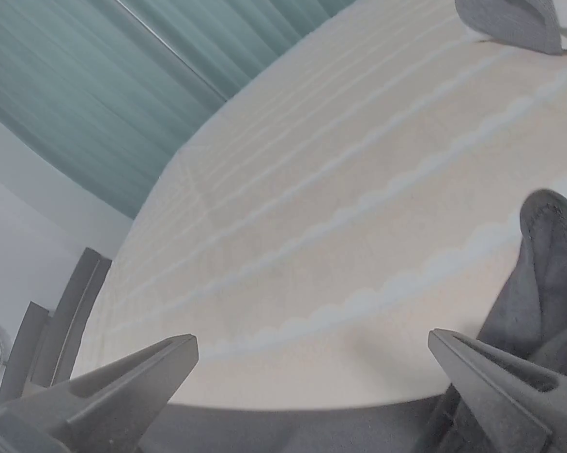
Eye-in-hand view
> Which is closest to the camera between point (101,127) and point (347,50)? Answer in JSON.
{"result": "point (347,50)"}
> Distance of point (226,373) from the lens? Measure in inches. No need to be exact. Answer in JSON.
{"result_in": 8}
> Work out how far point (238,49) is from point (101,127). Measure in inches. No need to be exact. Answer in JSON.
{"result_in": 47}
> Can you tell me which is farther away, point (238,49) or point (336,34)? Answer in JSON.
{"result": "point (238,49)"}
> Which one is deeper in the image, point (150,256) or point (124,57)? Answer in JSON.
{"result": "point (124,57)"}
> Not the pixel distance, the real one: how far is point (336,34) from point (124,57)? Measure in inches. No need to be exact. Answer in JSON.
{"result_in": 54}
